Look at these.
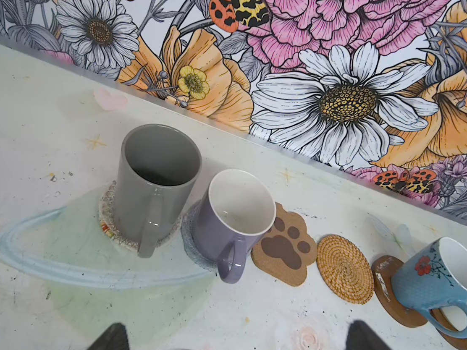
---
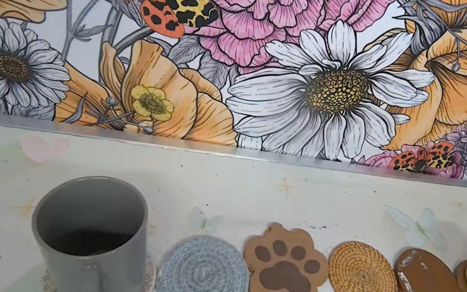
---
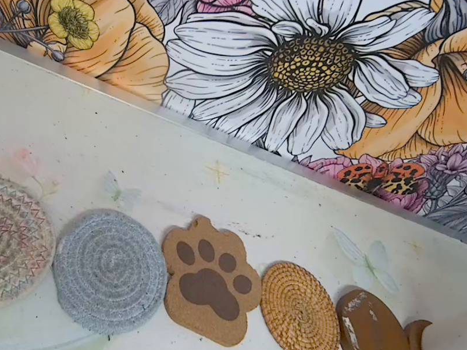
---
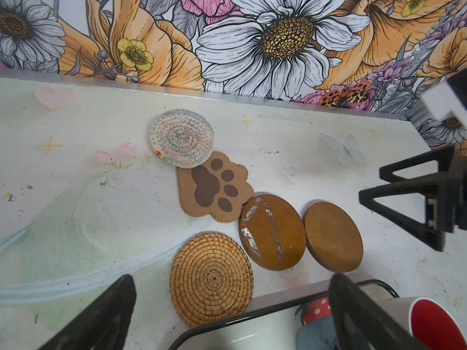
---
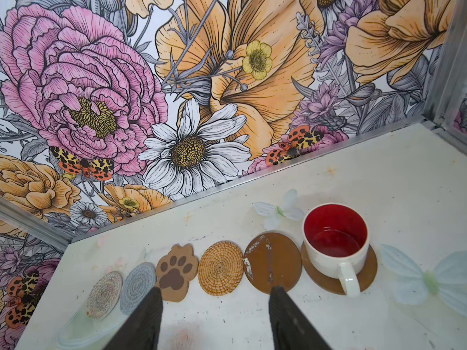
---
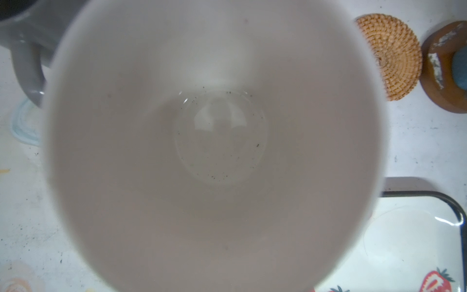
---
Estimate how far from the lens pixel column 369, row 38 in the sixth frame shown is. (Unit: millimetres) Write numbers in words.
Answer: Two hundred ten millimetres.
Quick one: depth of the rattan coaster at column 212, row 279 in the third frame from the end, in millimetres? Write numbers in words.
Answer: Two hundred seventy-six millimetres.
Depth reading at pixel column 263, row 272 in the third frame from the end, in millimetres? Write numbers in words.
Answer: Three hundred five millimetres.
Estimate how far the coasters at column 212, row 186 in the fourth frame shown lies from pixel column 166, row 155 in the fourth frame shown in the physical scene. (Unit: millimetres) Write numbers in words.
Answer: Eighty-five millimetres.
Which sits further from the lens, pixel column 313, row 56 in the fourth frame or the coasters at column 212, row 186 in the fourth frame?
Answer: Pixel column 313, row 56 in the fourth frame.
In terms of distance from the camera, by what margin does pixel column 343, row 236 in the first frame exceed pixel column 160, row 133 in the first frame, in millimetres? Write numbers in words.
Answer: One hundred eighty-nine millimetres.
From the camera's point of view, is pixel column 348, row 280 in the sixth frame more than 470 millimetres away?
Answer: No.
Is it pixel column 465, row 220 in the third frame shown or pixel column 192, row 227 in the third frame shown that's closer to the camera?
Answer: Pixel column 192, row 227 in the third frame shown.
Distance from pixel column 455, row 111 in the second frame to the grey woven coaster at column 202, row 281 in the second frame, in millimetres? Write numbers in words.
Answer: Five hundred twenty-six millimetres.
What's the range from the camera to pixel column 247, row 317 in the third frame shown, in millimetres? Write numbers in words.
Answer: Four hundred millimetres.
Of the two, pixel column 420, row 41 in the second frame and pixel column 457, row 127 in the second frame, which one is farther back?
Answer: Pixel column 457, row 127 in the second frame.
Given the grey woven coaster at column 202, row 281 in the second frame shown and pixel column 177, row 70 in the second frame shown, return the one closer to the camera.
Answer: The grey woven coaster at column 202, row 281 in the second frame shown.
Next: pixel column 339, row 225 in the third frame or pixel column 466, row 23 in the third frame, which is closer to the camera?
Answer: Pixel column 466, row 23 in the third frame.
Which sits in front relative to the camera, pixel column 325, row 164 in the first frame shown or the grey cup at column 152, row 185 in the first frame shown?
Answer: The grey cup at column 152, row 185 in the first frame shown.
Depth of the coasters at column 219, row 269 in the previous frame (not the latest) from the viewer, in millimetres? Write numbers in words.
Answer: Four hundred seven millimetres.
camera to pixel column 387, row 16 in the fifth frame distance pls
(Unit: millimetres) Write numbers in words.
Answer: Three hundred eighty-five millimetres.
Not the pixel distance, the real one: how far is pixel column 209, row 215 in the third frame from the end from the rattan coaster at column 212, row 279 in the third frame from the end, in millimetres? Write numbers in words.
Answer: Eighty-three millimetres.
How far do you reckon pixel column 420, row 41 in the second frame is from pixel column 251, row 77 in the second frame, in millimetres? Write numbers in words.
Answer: Two hundred sixty-five millimetres.
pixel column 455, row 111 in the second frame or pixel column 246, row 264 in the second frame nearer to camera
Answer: Pixel column 246, row 264 in the second frame.
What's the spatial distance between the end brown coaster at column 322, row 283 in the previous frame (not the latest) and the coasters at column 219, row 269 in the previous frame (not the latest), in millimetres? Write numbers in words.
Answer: One hundred ninety-four millimetres.
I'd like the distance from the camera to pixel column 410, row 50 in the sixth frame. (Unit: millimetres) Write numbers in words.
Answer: Two hundred nine millimetres.
